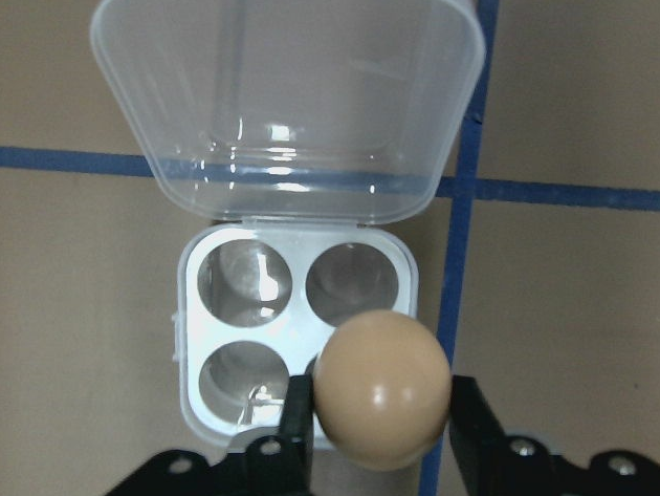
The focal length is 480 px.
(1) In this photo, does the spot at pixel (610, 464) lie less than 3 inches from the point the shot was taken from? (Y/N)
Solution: N
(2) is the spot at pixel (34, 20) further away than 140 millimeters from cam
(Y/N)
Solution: Y
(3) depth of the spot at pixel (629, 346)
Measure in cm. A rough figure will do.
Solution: 24 centimeters
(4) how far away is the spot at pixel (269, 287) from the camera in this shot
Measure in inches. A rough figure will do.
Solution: 9 inches
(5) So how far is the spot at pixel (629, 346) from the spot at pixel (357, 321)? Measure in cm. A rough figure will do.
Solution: 17 centimeters
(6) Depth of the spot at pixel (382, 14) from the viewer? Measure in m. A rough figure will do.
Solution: 0.21 meters
